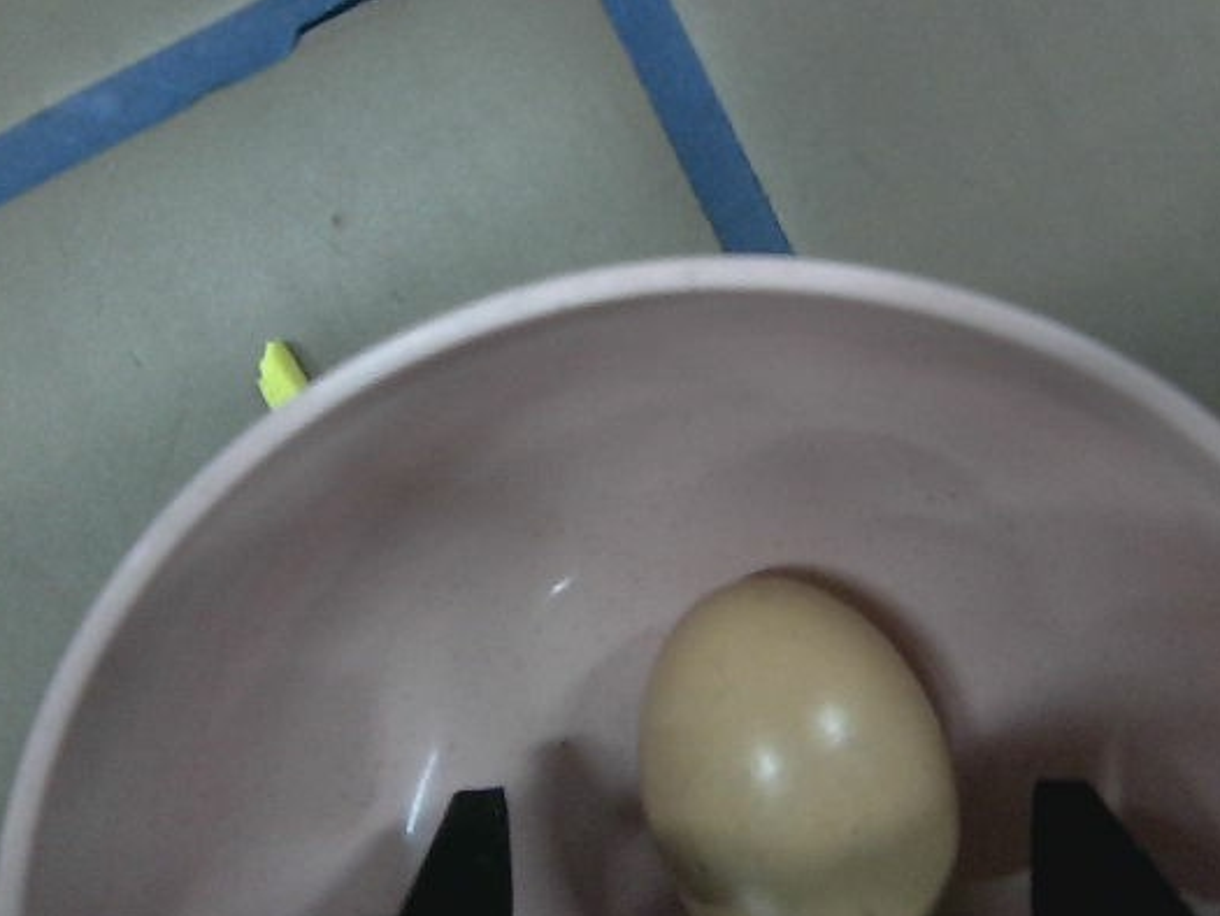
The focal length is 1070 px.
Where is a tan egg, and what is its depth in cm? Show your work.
Position in the image: (798, 805)
Opposite edges: (659, 844), (939, 725)
Size in pixels = √((939 − 659)² + (844 − 725)²) = 304 px
Actual size ≈ 4.3 cm
Distance = focal length × actual size ÷ size in pixels = 1070 × 4.3 ÷ 304 = 15.1 cm
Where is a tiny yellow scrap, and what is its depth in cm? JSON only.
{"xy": [277, 373], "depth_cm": 17.1}
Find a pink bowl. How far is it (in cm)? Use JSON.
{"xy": [633, 491], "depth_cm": 15.8}
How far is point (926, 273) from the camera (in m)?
0.172
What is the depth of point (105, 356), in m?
0.174
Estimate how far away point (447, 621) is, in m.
0.160
